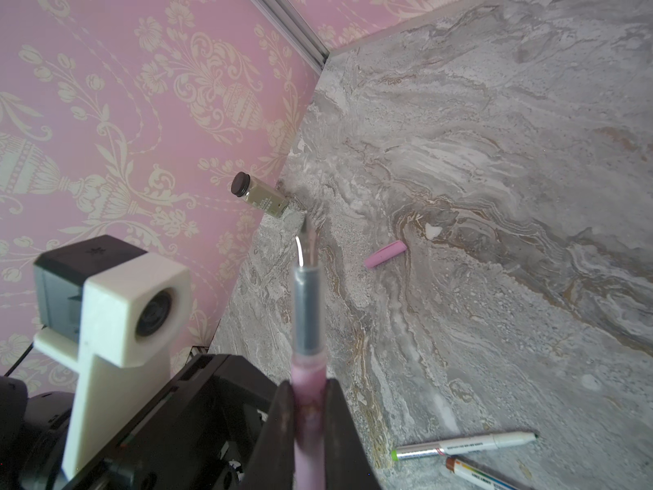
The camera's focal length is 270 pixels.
what depth is the pink cap located at (x=385, y=254) at Answer: Approximately 36.0 cm
How far away does point (x=286, y=67) sit from the point where this was shot? Answer: Approximately 63.3 cm
How far apart are point (x=254, y=53) and the pink cap located at (x=385, y=254) in real space, point to point? Answer: Approximately 51.0 cm
Which one is farther, camera-wise: point (x=599, y=64) or point (x=322, y=463)? Answer: Point (x=599, y=64)
From this vantage point, how far off is point (x=609, y=252)? Answer: Approximately 23.7 cm
If I'm looking through this camera, how far away is point (x=438, y=429)? Answer: Approximately 27.7 cm
Which lies at a shorter distance from the camera: point (x=51, y=304) or point (x=254, y=53)? Answer: Point (x=51, y=304)
